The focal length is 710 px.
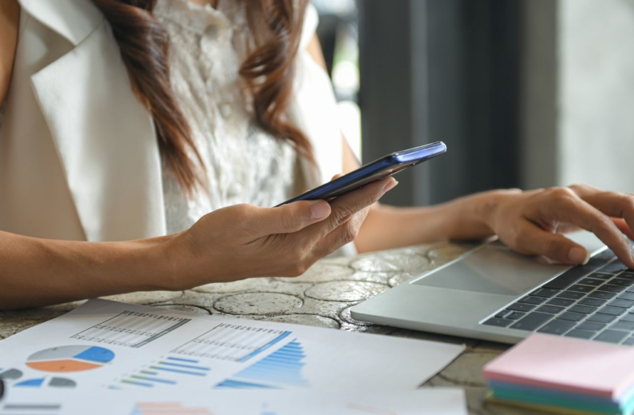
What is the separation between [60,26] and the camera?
1.02 meters

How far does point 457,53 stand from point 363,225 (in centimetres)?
144

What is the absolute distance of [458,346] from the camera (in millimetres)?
593

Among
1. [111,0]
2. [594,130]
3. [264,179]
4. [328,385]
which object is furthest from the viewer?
[594,130]

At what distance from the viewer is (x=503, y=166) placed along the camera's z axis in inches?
105

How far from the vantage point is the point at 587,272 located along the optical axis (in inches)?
32.4

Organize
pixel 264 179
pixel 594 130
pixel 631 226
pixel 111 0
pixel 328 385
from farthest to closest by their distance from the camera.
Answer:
pixel 594 130 → pixel 264 179 → pixel 111 0 → pixel 631 226 → pixel 328 385

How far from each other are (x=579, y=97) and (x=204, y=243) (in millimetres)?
2058

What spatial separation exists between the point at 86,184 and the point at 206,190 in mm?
207

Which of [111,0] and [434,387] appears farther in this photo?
[111,0]

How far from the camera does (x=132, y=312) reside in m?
0.73

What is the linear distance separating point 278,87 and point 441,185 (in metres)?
1.52

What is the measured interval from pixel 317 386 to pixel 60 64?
0.73 metres

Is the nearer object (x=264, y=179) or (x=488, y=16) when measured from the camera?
(x=264, y=179)

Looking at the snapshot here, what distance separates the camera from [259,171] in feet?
4.20

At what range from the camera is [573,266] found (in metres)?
0.86

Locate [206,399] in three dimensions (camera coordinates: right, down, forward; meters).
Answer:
(-0.08, 0.13, 0.49)

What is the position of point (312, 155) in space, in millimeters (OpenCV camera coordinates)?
(-8, -96, 1302)

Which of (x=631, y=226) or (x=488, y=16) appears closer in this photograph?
(x=631, y=226)

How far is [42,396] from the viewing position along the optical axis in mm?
500

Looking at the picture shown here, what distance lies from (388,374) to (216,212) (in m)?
0.26

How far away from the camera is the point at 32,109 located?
104cm

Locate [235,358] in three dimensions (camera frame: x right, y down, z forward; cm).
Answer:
(-7, 12, 57)
